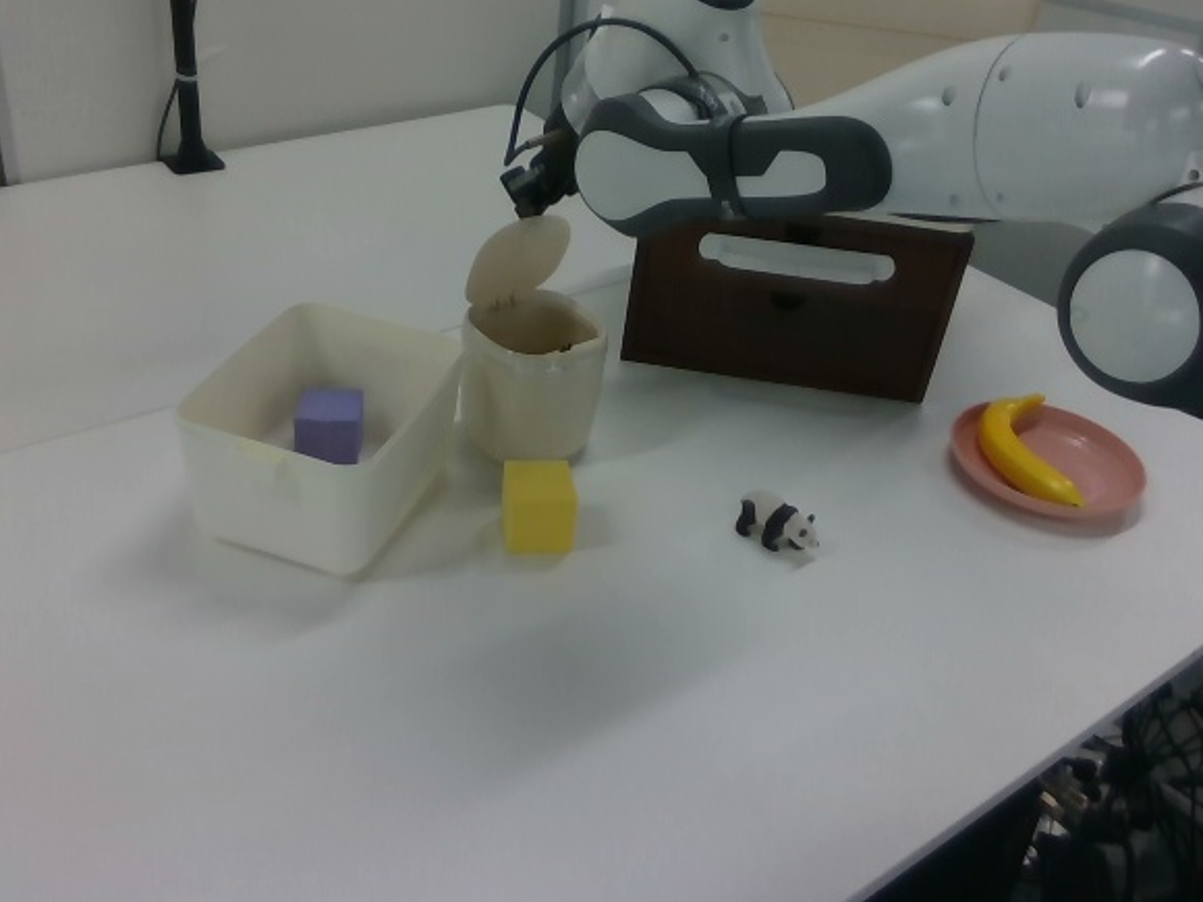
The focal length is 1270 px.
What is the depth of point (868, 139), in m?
0.758
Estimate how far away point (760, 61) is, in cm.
92.3
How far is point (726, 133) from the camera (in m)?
0.817
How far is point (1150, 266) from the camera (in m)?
0.612
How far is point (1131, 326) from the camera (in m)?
0.619
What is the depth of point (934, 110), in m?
0.743
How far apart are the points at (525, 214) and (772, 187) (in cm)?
42.6
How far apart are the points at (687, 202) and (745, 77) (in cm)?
12.5
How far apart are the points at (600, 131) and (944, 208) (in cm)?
24.6
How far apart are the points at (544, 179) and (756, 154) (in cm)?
33.7
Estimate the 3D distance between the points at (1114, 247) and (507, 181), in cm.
58.8
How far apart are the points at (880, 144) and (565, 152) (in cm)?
36.6
